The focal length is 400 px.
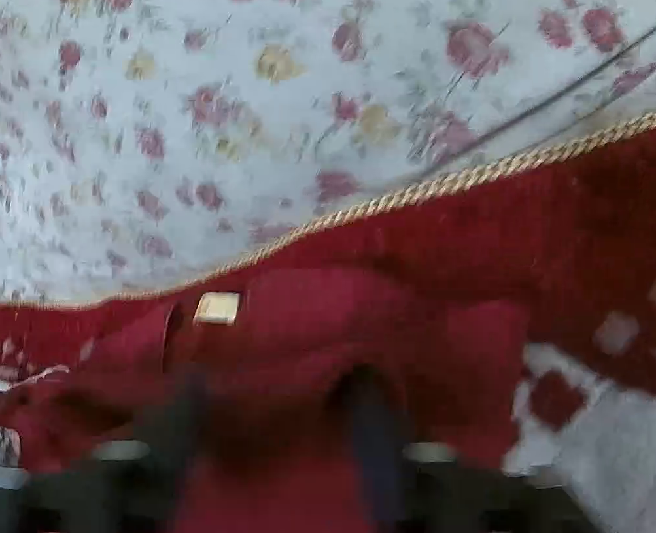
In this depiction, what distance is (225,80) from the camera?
8.50 inches

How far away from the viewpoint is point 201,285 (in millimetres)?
339

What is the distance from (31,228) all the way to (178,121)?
34.1cm

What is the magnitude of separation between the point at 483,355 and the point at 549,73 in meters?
0.131

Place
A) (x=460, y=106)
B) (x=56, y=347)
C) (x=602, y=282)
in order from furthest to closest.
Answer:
(x=56, y=347) > (x=460, y=106) > (x=602, y=282)

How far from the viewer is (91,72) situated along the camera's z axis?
24.3 cm

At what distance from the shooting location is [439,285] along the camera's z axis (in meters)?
0.200

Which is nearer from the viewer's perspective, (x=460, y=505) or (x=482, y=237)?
(x=460, y=505)

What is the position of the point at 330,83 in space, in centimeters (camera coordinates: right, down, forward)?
(0.4, -9.6, 19.7)

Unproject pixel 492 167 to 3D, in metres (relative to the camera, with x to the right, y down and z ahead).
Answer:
(0.090, -0.053, 0.199)

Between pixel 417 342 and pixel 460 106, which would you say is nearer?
pixel 417 342

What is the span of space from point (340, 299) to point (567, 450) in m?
0.127

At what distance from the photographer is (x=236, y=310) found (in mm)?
271

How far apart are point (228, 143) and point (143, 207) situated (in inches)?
4.53

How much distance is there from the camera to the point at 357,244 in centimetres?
24.1

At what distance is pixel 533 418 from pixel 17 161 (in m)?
0.555

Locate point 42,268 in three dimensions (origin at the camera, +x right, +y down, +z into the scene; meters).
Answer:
(-0.399, 0.002, 0.464)

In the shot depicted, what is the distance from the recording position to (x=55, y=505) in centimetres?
5.4

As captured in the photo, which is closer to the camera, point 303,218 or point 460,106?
point 460,106

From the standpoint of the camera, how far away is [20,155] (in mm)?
366

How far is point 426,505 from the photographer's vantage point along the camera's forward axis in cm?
7.0

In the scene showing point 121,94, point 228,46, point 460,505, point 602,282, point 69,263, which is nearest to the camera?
point 460,505

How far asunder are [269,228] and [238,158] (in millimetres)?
58
